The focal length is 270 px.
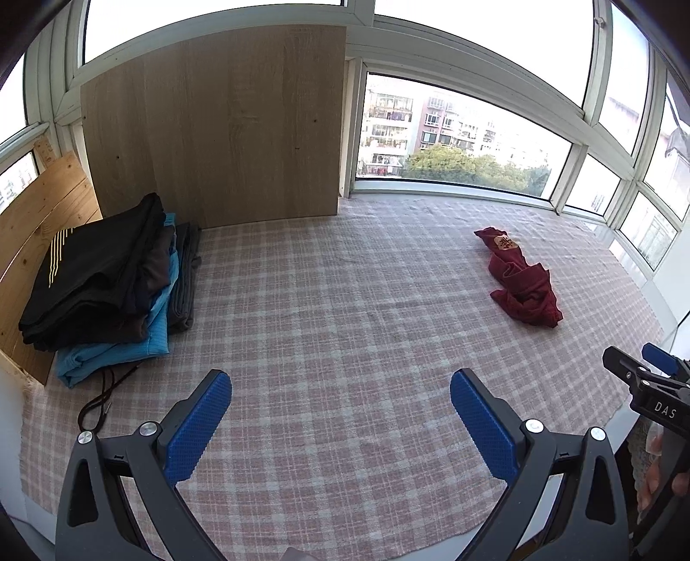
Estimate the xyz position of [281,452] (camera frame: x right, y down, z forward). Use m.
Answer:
(-0.065, 0.174, 0.251)

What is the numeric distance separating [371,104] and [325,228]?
0.324 meters

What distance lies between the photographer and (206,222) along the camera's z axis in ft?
1.653

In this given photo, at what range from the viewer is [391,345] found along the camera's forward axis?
0.358 m

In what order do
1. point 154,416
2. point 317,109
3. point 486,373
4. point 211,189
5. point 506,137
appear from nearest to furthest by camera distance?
1. point 154,416
2. point 486,373
3. point 317,109
4. point 211,189
5. point 506,137

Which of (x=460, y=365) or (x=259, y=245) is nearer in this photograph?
(x=460, y=365)

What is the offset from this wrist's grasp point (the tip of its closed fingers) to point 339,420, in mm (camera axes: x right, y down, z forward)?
(-2, 111, 153)

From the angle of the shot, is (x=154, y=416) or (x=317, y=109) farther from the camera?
(x=317, y=109)

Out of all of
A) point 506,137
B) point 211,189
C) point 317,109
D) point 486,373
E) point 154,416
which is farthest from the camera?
point 506,137

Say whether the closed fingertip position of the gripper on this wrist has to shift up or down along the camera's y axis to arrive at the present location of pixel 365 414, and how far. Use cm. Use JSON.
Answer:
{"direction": "down", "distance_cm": 10.7}

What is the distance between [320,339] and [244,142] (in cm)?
38.1

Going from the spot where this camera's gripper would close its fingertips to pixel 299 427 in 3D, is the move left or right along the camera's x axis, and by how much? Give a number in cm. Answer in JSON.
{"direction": "left", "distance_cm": 4.6}

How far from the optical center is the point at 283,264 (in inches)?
17.80

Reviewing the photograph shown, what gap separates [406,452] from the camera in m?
0.260

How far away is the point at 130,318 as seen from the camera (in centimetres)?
24.8

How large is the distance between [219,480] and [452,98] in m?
0.866

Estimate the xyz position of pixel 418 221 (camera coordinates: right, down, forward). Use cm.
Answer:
(17.7, -16.5, 58.1)

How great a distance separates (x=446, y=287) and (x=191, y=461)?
44.9 cm

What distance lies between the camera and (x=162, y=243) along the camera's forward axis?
1.122 ft

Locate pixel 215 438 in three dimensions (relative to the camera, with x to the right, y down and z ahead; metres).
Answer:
(-0.143, 0.167, 0.250)

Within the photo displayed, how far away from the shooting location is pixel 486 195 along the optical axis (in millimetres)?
725

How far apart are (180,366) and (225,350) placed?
0.071m

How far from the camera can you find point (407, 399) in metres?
0.306

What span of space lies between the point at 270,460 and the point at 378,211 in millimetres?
534

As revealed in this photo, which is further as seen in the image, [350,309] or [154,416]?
[350,309]

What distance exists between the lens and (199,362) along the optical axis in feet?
1.028

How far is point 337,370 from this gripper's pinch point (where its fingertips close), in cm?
20.7
